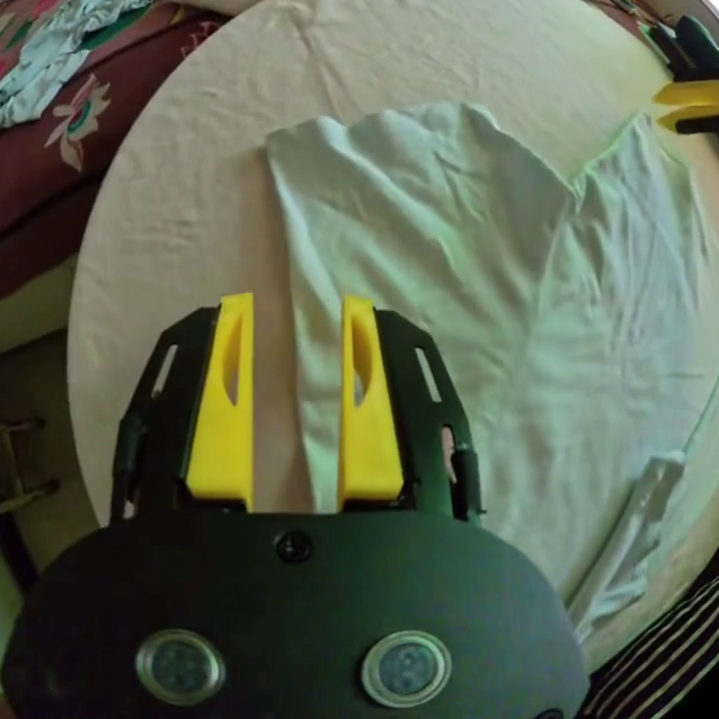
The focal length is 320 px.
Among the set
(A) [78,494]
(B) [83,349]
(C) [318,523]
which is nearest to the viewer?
(C) [318,523]

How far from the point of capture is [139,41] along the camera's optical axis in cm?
18.8

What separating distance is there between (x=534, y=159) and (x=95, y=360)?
309 mm

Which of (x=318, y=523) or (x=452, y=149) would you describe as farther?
(x=452, y=149)

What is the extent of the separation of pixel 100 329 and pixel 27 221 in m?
0.265

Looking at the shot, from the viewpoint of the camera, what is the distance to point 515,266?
0.576 ft

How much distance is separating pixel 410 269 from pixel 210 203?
0.417 feet

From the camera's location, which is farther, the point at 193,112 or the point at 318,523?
the point at 193,112

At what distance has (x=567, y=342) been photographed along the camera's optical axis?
0.592ft

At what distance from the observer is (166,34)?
192 mm

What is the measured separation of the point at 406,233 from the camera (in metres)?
0.169

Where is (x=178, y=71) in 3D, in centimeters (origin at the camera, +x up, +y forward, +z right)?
(23.2, 15.6, -14.0)

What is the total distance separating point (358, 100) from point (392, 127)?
36 millimetres

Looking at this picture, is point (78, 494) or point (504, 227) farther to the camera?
point (78, 494)

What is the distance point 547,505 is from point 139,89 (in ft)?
1.682

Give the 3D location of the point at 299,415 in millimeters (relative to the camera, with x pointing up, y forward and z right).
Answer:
(-30, 165, -31)

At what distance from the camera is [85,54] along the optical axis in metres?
0.176

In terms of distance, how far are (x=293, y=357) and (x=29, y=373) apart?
4.050ft

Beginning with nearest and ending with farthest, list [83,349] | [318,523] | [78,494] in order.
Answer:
[318,523] → [83,349] → [78,494]

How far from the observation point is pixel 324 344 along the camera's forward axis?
16.5 centimetres

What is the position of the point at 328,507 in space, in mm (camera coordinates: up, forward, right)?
(-83, 169, -15)

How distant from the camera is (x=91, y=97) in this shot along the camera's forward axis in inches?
7.35

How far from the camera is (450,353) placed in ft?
0.565
